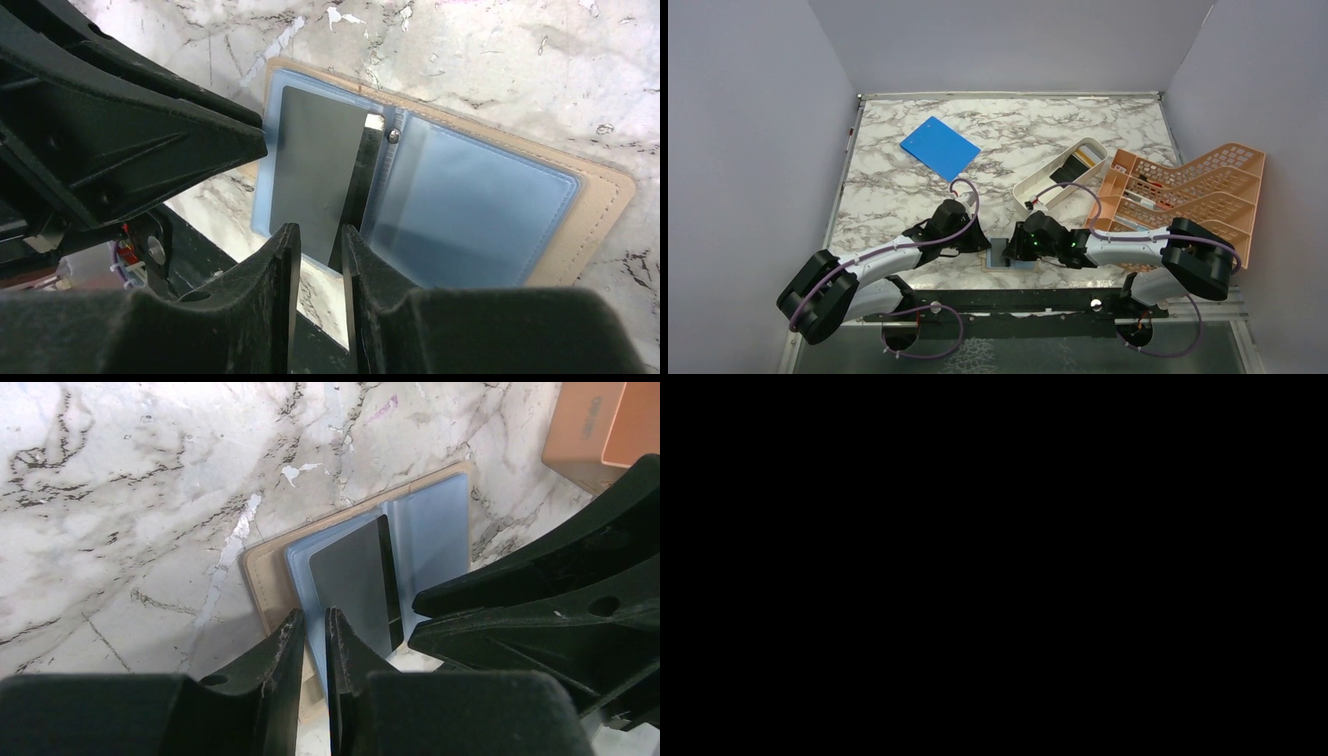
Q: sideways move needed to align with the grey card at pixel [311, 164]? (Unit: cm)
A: left by 0.5 cm
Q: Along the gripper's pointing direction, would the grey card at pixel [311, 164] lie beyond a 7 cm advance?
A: nope
